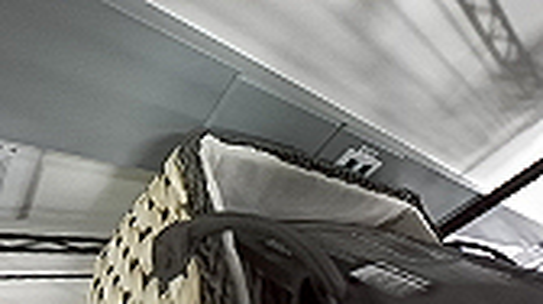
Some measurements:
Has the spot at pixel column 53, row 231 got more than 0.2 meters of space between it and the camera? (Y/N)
Y
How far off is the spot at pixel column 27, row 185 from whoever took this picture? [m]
0.283 meters
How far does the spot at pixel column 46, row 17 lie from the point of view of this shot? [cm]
16.3 centimeters
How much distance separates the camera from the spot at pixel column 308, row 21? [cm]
25.6 centimeters
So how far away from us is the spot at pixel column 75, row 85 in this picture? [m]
0.193 meters
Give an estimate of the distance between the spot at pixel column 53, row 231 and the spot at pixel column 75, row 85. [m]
0.226 meters
